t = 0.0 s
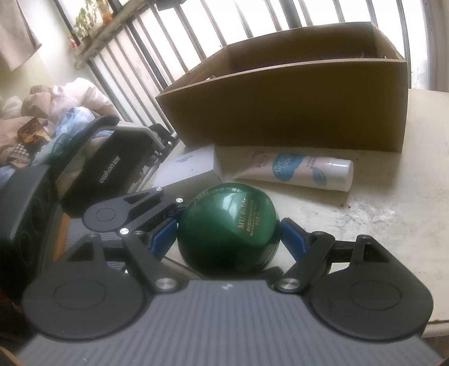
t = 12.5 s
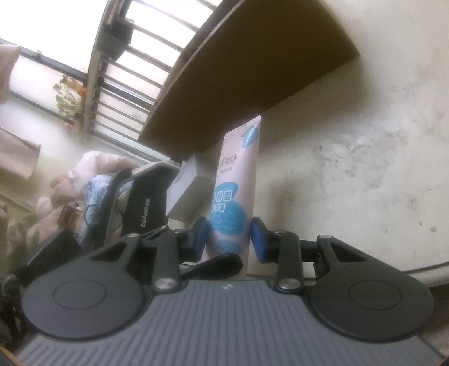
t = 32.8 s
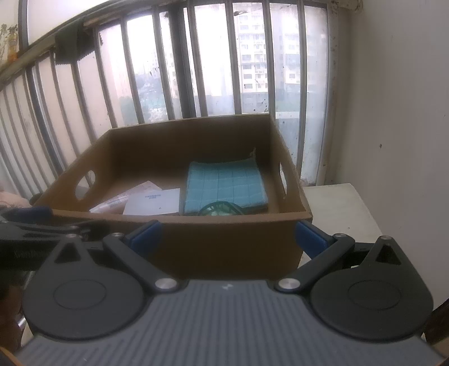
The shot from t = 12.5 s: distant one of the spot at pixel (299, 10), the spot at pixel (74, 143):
the spot at pixel (74, 143)
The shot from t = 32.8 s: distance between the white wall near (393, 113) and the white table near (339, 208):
40.4 centimetres
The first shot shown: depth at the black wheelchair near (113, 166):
53.5 centimetres
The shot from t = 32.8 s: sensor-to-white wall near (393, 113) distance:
46.2 centimetres
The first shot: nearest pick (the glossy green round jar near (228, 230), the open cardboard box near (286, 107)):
the glossy green round jar
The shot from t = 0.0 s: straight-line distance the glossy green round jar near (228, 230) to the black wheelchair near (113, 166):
53.7 centimetres
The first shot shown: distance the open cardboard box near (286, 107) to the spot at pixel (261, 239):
19.4 centimetres
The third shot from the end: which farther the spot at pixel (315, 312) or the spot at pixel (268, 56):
the spot at pixel (268, 56)
